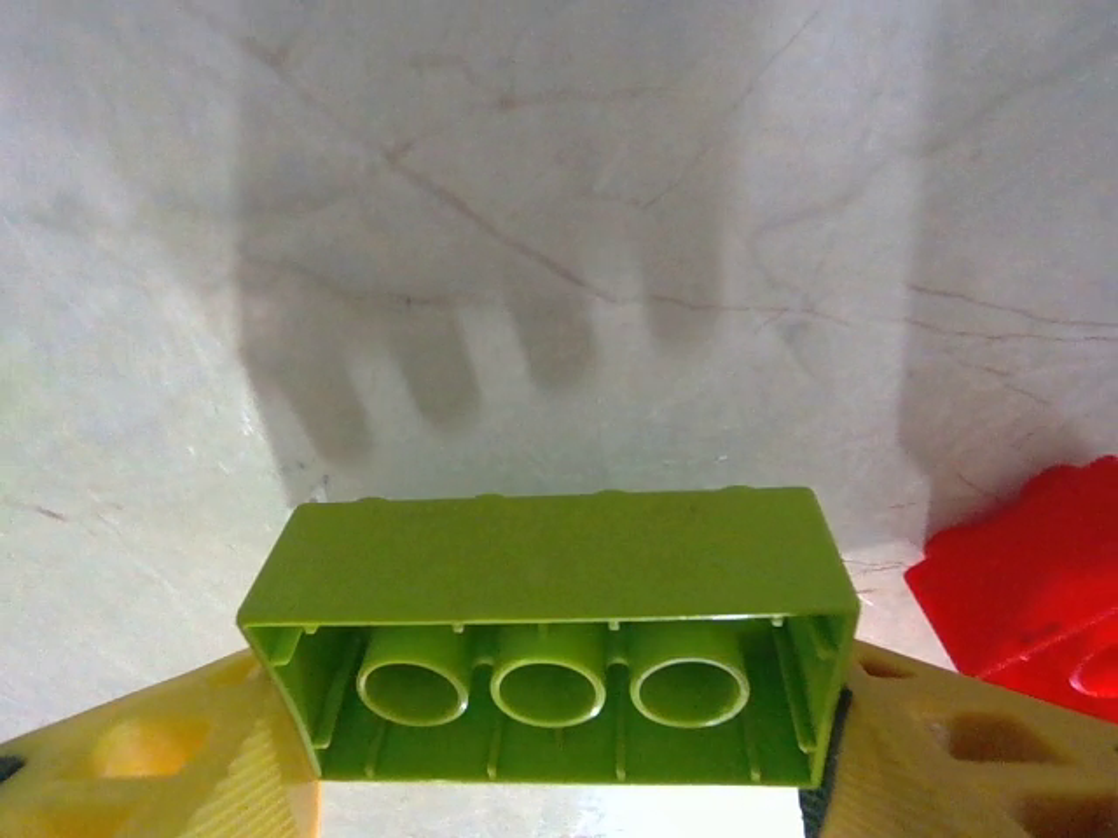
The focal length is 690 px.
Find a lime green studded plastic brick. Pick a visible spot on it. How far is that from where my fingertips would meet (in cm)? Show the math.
Where the fingertips would meet: at (561, 679), depth ≈ 9.3 cm
Lime green studded plastic brick: at (612, 636), depth ≈ 8.1 cm
Forward = object depth − fingertip depth = 8.1 − 9.3 = -1.2 cm
Right of the fingertips ≈ 0.6 cm
Down from the fingertips ≈ -1.0 cm
Distance = √(forward² + right² + down²) = √((-1.2)² + 0.6² + (-1.0)²) = 1.7 cm
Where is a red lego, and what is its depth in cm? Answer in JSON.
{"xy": [1015, 585], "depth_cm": 9.0}
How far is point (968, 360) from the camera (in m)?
0.089
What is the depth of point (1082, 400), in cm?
9.3
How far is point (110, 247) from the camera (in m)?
0.080
